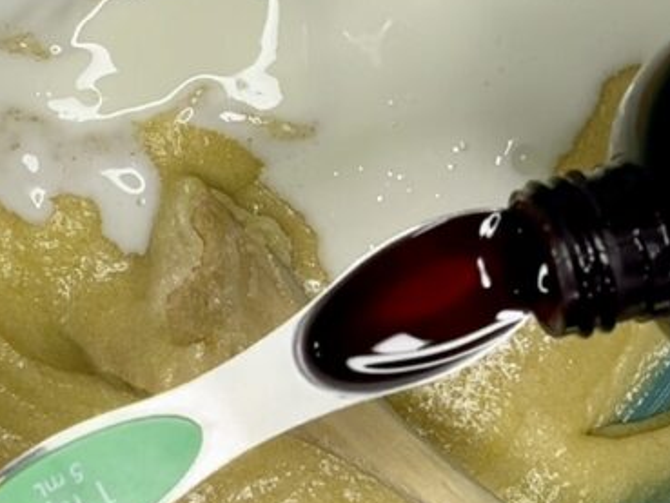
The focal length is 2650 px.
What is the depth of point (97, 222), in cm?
54.3
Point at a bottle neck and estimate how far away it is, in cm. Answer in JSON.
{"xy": [600, 247], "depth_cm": 40.9}
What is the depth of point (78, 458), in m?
0.449
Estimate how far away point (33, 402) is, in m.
0.542
